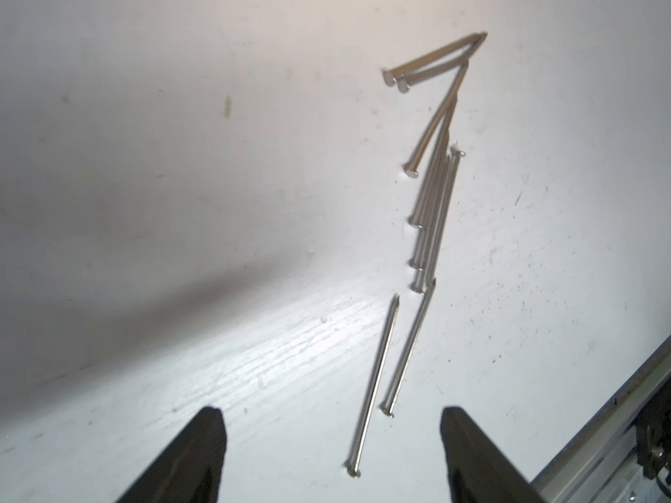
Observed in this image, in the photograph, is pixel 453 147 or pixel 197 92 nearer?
pixel 197 92

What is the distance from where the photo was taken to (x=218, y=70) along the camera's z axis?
124mm

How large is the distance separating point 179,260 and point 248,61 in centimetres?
7.9

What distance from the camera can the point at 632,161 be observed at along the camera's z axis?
0.286m

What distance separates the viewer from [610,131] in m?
0.262

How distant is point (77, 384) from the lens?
0.116 m

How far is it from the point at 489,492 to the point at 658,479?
0.466 meters

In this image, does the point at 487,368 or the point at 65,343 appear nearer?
the point at 65,343

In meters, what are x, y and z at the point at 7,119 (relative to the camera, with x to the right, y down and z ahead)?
(-0.101, -0.038, 0.099)

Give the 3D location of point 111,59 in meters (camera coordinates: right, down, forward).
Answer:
(-0.076, -0.061, 0.108)

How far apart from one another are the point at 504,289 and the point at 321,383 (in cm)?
13.9

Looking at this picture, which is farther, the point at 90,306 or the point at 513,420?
the point at 513,420

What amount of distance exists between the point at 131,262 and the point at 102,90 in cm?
5.6

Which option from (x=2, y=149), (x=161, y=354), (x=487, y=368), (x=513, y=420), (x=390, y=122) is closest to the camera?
(x=2, y=149)

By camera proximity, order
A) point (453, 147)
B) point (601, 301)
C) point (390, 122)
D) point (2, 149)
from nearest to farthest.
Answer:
point (2, 149) → point (390, 122) → point (453, 147) → point (601, 301)

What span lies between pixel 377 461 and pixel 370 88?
184mm

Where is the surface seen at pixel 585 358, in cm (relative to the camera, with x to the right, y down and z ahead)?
(21.3, 8.5, 28.1)

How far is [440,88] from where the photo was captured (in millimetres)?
176

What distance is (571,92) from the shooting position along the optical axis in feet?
0.761

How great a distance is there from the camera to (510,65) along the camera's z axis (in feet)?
0.653

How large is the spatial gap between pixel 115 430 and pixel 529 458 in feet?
0.918

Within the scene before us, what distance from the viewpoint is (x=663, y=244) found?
334 millimetres

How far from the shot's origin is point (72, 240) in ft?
0.361
